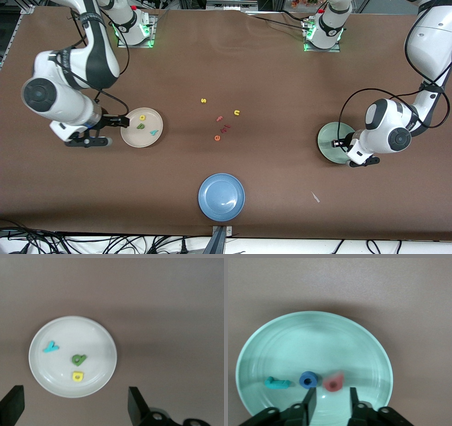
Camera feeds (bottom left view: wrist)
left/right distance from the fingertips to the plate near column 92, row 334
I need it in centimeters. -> 2.1 cm right
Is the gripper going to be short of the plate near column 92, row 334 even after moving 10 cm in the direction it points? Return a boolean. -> true
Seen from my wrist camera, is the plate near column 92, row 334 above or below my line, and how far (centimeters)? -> 1.2 cm up
